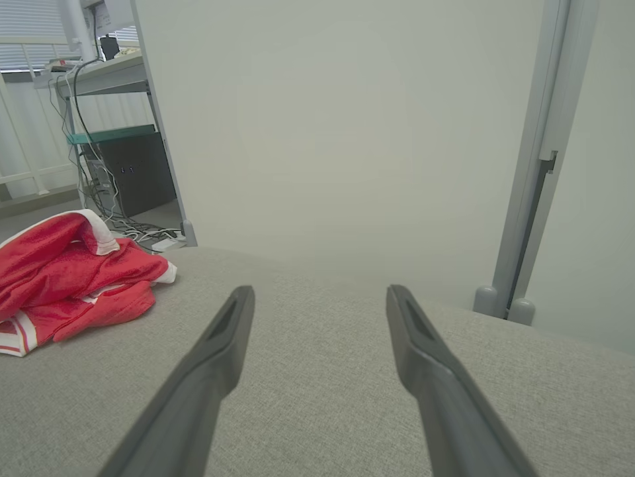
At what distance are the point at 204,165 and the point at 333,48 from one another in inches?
20.68

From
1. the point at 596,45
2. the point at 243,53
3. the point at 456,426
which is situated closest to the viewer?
the point at 456,426

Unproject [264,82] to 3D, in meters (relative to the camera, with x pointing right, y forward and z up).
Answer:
(-0.124, 0.781, 0.360)

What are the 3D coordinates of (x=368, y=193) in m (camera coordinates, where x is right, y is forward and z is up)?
(0.110, 0.722, 0.098)

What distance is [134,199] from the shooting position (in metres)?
1.907

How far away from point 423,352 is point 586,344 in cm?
36.0

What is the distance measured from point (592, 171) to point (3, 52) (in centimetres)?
293.0

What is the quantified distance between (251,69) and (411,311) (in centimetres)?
83.0

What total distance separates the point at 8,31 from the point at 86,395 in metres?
2.754

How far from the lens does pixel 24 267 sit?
0.351 metres

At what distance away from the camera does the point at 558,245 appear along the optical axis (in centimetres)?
53.9

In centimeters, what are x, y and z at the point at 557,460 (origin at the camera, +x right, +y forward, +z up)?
(15.6, 19.6, -14.3)

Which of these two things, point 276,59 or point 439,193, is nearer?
point 439,193

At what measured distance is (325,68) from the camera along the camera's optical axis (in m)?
0.688

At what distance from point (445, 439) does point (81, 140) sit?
2118mm

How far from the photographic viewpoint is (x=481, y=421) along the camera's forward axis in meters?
0.061

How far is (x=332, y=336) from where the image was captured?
0.324 m

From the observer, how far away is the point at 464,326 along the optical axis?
0.344 meters

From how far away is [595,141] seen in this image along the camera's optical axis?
47.4cm

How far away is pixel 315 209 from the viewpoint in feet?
2.688

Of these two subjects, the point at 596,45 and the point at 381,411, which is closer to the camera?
the point at 381,411

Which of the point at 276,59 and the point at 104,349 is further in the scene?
the point at 276,59

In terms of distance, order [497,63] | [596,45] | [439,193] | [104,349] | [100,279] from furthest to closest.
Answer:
[439,193] → [497,63] → [596,45] → [100,279] → [104,349]
